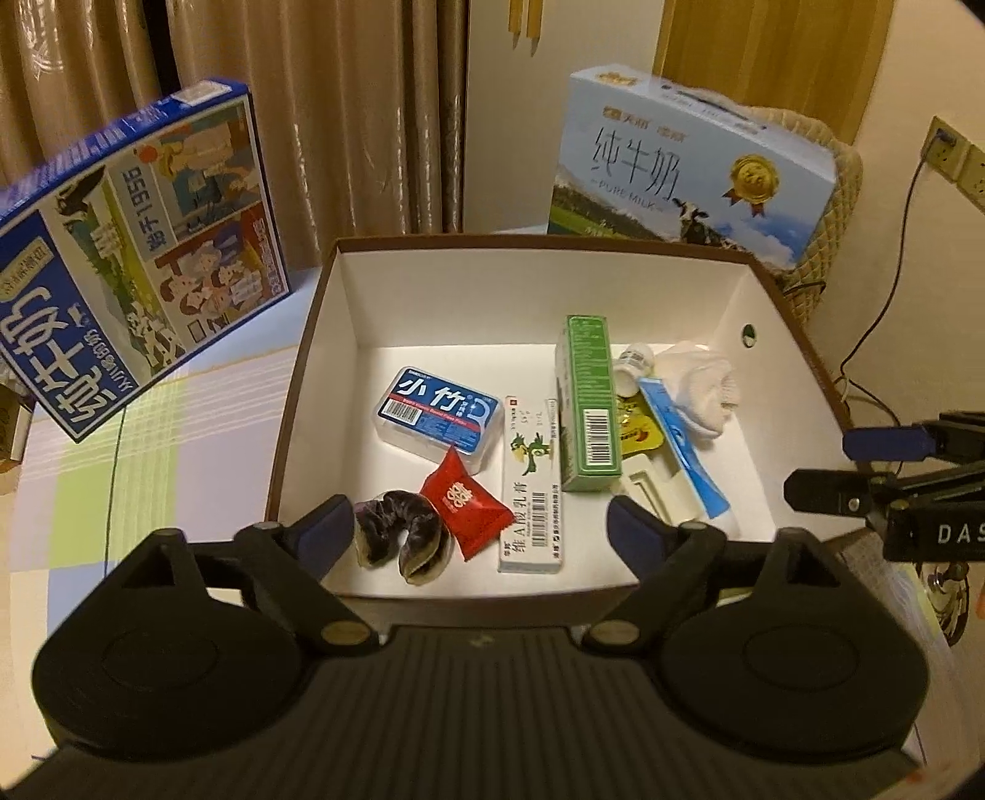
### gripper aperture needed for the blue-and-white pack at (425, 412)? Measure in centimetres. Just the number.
5.9

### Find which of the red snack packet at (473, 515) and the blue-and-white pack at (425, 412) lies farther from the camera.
blue-and-white pack

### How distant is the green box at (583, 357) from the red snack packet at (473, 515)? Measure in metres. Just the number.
0.126

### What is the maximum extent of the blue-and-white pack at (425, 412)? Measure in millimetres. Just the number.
83

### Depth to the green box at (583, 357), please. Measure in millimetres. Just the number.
301

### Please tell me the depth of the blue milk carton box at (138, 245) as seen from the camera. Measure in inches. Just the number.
10.7

